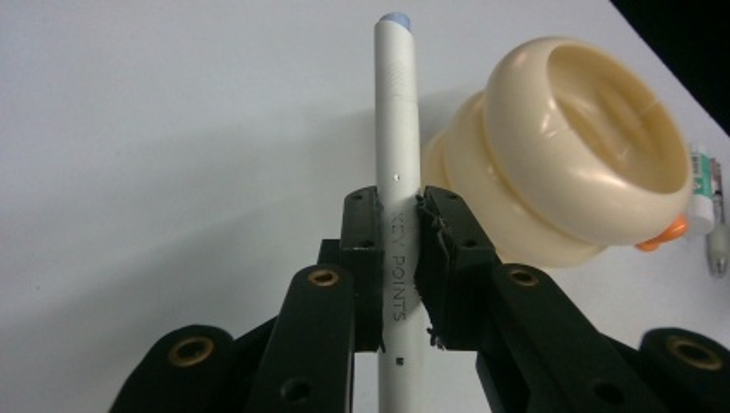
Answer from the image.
Estimate how far from the lens the surface at [104, 140] is. Measure in cm.
The camera is 17.1 centimetres from the surface at [104, 140].
Tell me the distance from the viewpoint to the surface at [596, 31]. Measure in cm.
I'd estimate 42.2 centimetres.
i need the depth for the surface at [364, 141]
Measure in cm.
22.7 centimetres.
Not the pixel distance, the real one: how far is the surface at [283, 129] from the surface at [543, 64]? Measure in cm.
Around 13.3 centimetres.
